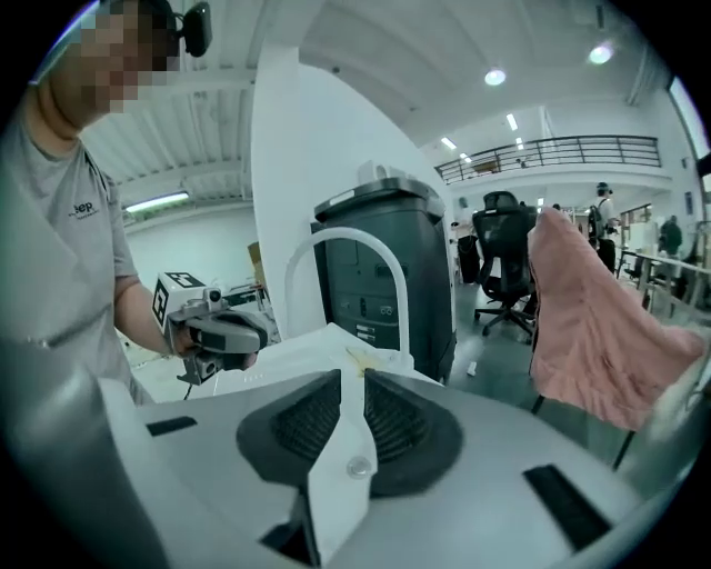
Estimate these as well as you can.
### Estimate the camera's range to the surface at (437, 187).
The distance between the lens and the surface at (437, 187) is 2807mm.

### Please determine how far apart the surface at (334, 290) and the surface at (437, 187) are.
The 3D distance between the surface at (334, 290) and the surface at (437, 187) comes to 3266mm.

### So how far away from us is the surface at (250, 307) in this picture?
The distance between the lens and the surface at (250, 307) is 1139mm.

